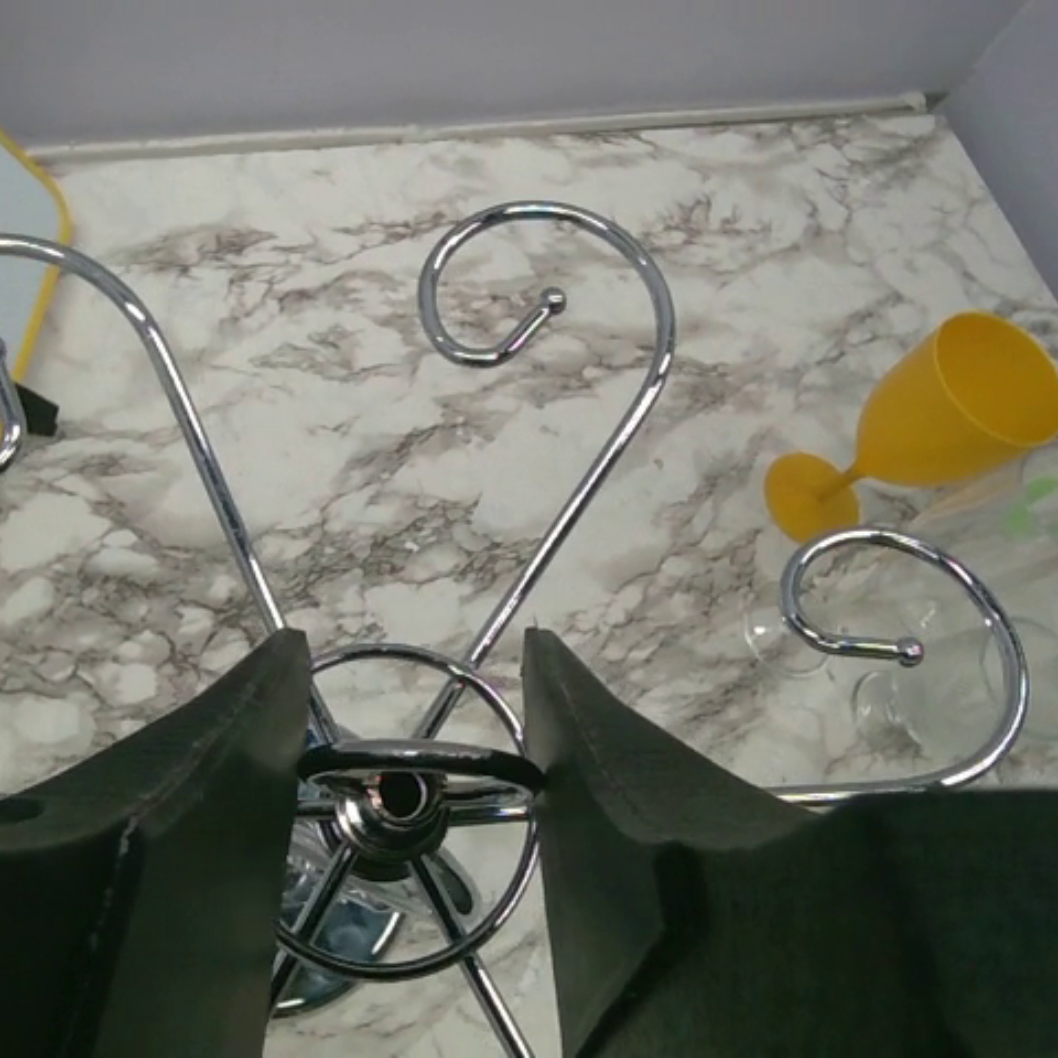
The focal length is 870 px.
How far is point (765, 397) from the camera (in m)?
0.633
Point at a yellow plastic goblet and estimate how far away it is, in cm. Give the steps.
Pixel: (955, 428)
Edge pixels: (882, 377), (936, 486)
Size in pixels = sqrt((936 - 882)**2 + (486 - 377)**2) = 122 px
True size ~ 6.9 cm
Distance = focal length * true size / size in pixels = 870 * 6.9 / 122 = 49.2 cm
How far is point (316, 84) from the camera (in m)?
0.588
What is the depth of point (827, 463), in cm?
62.2
